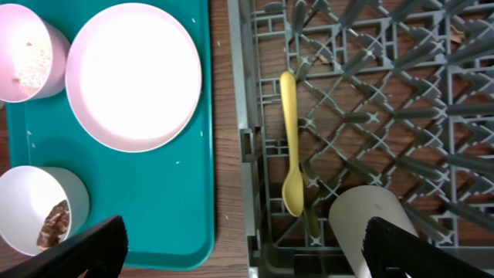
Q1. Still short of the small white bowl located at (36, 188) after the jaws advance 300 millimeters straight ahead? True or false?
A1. false

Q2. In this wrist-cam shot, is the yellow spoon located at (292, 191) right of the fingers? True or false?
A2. true

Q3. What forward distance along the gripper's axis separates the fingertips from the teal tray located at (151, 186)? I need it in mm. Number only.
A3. 211

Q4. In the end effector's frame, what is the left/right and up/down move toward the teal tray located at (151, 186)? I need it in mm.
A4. 129 left, 131 down

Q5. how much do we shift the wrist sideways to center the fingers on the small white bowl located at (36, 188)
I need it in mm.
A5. 296 left

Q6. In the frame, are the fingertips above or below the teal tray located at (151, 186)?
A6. below

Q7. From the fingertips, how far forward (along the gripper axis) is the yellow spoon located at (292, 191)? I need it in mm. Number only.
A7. 153

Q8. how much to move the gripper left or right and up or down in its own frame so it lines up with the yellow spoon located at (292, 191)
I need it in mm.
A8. 51 right, 96 down

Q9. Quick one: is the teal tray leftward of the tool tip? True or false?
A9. true

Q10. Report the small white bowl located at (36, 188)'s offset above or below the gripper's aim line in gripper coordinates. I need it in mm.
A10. 139 down

